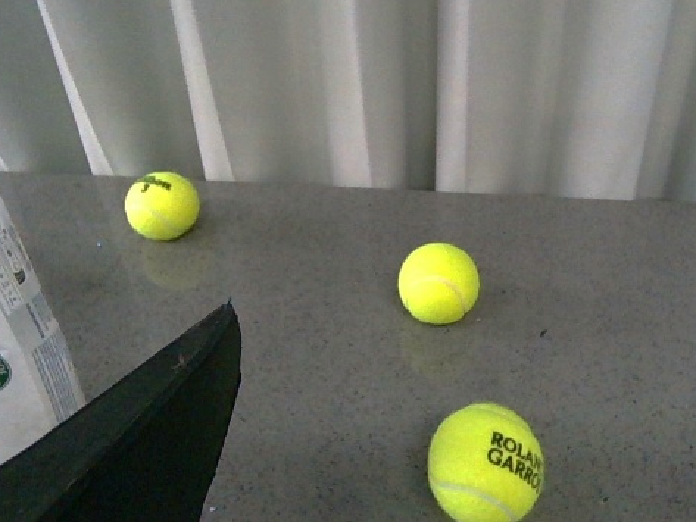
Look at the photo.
| hand move to the can | left 8.3 in, then down 6.0 in, then forward 5.0 in |
